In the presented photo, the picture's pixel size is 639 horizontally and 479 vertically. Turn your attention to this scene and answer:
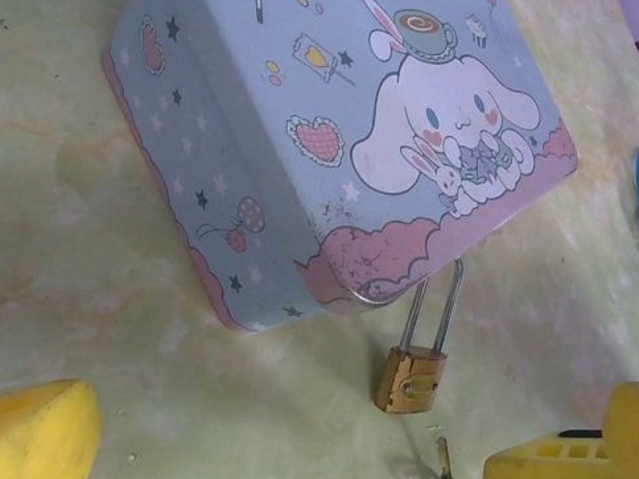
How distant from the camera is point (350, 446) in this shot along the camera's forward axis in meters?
0.213

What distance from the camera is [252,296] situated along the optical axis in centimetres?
17.1

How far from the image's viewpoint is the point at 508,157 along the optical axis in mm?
207

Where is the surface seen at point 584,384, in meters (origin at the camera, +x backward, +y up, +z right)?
(-0.327, -0.093, 0.170)

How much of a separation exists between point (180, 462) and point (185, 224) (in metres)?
0.079

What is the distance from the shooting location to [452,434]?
24.7cm

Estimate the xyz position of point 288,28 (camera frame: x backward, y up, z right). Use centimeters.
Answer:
(-15.1, 6.3, -0.9)

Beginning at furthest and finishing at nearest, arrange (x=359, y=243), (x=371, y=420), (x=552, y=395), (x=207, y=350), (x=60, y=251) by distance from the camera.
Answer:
(x=552, y=395)
(x=371, y=420)
(x=207, y=350)
(x=60, y=251)
(x=359, y=243)

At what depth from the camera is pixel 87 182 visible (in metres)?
0.180

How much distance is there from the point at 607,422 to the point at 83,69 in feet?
0.638

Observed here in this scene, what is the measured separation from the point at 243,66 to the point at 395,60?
0.212ft

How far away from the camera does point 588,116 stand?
458mm

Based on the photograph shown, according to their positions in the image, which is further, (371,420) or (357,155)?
(371,420)

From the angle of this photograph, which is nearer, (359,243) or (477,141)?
(359,243)

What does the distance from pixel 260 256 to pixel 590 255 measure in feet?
1.040

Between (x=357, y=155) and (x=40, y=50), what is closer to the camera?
(x=357, y=155)

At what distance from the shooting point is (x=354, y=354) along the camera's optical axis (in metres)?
0.227

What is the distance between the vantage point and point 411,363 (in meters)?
0.215

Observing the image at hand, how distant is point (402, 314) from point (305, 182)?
13.0 cm

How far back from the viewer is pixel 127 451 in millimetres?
165

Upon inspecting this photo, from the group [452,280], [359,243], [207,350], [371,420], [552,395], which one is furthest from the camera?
[552,395]

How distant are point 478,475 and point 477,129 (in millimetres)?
165

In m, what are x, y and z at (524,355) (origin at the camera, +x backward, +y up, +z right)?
(-0.299, -0.067, 0.119)
